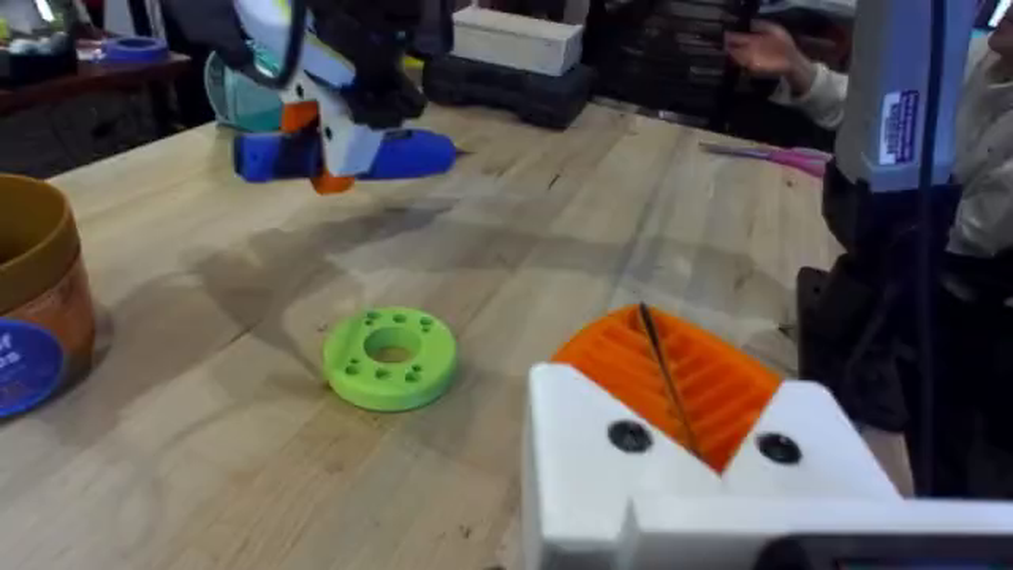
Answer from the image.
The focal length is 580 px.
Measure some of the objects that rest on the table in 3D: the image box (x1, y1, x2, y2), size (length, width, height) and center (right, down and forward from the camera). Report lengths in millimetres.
- green round plastic disc: [323, 307, 456, 412], [83, 80, 21], [-77, 52, 385] mm

